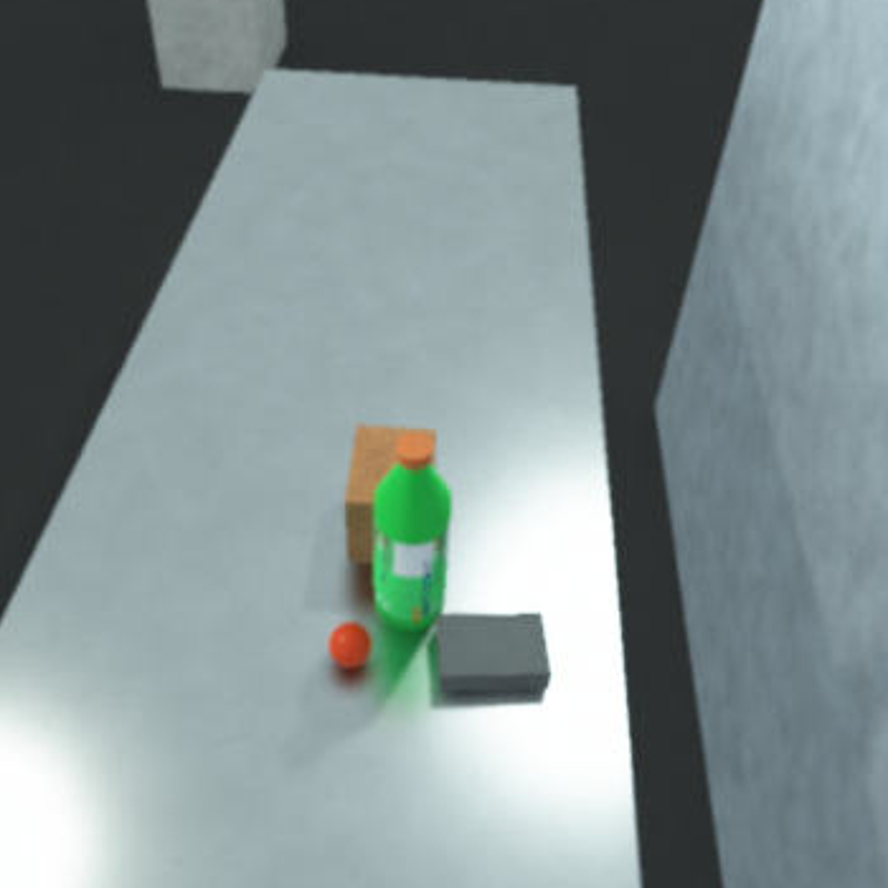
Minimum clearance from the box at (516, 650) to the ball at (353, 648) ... 6.1 centimetres
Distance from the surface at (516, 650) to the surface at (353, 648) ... 14.8 centimetres
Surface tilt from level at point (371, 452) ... 0 degrees
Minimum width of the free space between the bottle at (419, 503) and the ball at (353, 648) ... 3.0 centimetres
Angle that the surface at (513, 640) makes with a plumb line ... 90 degrees
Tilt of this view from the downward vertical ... 43 degrees
